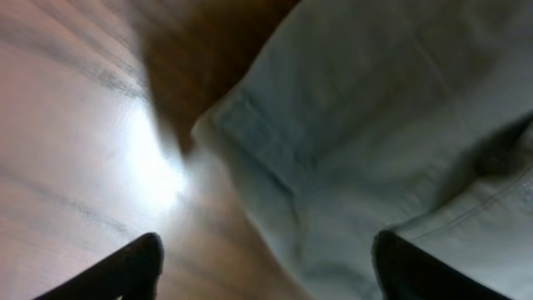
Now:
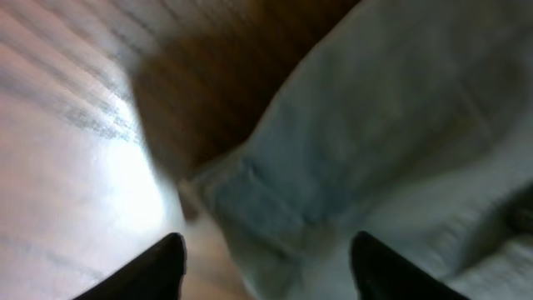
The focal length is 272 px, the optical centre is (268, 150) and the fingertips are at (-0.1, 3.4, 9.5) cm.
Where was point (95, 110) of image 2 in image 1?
[122, 72]
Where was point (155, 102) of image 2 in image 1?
[171, 65]
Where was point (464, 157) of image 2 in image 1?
[429, 107]
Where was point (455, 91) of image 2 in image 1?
[413, 45]
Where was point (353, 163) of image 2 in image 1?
[333, 109]
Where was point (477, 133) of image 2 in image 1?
[436, 86]
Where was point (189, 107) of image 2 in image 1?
[198, 68]
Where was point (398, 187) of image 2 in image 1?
[375, 136]
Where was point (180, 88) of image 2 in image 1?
[190, 53]
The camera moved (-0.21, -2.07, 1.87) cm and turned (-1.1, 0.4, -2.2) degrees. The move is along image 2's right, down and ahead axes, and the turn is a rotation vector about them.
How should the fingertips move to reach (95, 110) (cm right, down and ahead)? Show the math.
In image 1: (122, 72)
Lens distortion: small
Without the rotation = (122, 72) rotated by (1.1, -0.4, 2.2) degrees = (122, 60)
Parallax in y = 60 - 110 = -50 px
Pixels from centre = 60 - 150 = -90 px
Depth = (focal length * move down - pixels from centre * move ahead) / parallax = (272 * (-2.07) - (-90) * 1.87) / (-50) = (-563.04 - (-168.3)) / (-50) = -394.74 / (-50) = 7.9 cm
Right of the camera = (x - centre x) * depth / focal length = (95 - 268) * 7.9 / 272 = -5.0 cm
Down from the camera = (y - centre y) * depth / focal length = (110 - 150) * 7.9 / 272 = -1.2 cm
Offset = (right, down, depth) - fingertips = (-5.0, -1.2, 7.9) - (-0.1, 3.4, 9.5) = (-4.9, -4.6, -1.6) cm
Between the fingers? no
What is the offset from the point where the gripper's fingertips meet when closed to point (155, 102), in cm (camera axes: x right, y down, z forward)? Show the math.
In image 1: (171, 65)
Lens distortion: small
Without the rotation = (171, 65) rotated by (1.1, -0.4, 2.2) degrees = (172, 55)
Parallax in y = 55 - 102 = -47 px
Pixels from centre = 55 - 150 = -95 px
Depth = (focal length * move down - pixels from centre * move ahead) / parallax = (272 * (-2.07) - (-95) * 1.87) / (-47) = (-563.04 - (-177.65)) / (-47) = -385.39 / (-47) = 8.2 cm
Right of the camera = (x - centre x) * depth / focal length = (155 - 268) * 8.2 / 272 = -3.4 cm
Down from the camera = (y - centre y) * depth / focal length = (102 - 150) * 8.2 / 272 = -1.4 cm
Offset = (right, down, depth) - fingertips = (-3.4, -1.4, 8.2) - (-0.1, 3.4, 9.5) = (-3.3, -4.8, -1.3) cm
Between the fingers? no
